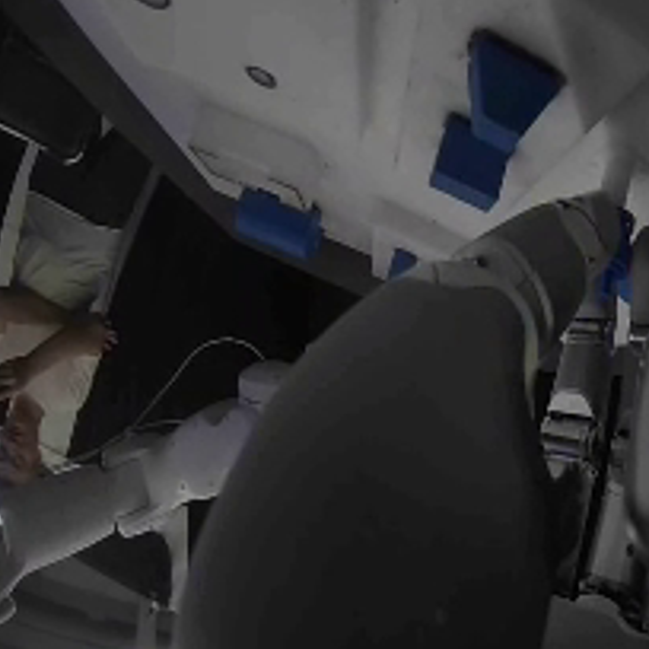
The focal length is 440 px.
Question: How far does the camera sit from the spot at pixel (x=625, y=39)? (in cm) Just the number.
Answer: 6.5

Question: How far does the camera sit from the spot at pixel (x=160, y=55)? (in cm) Just the number.
Answer: 17.8

Question: How far does the camera sit from the spot at pixel (x=383, y=17)? (in cm) Just the number.
Answer: 11.4

Question: How far does the camera sit from the spot at pixel (x=396, y=1)? (in cm) Just the number.
Answer: 10.5

Question: How far does the camera sit from the spot at pixel (x=434, y=90)? (in cm) Just the number.
Answer: 11.9

Question: How far does the camera sit from the spot at pixel (x=593, y=138)? (in cm) Just the number.
Answer: 10.9

Question: How far does the spot at pixel (x=564, y=138) lie from the point of view of this shot? (in cm) Just the number.
Answer: 10.5

Question: Give an estimate of the distance between the spot at pixel (x=383, y=17) and the spot at pixel (x=564, y=138). (in cm) Just the number.
Answer: 6.0

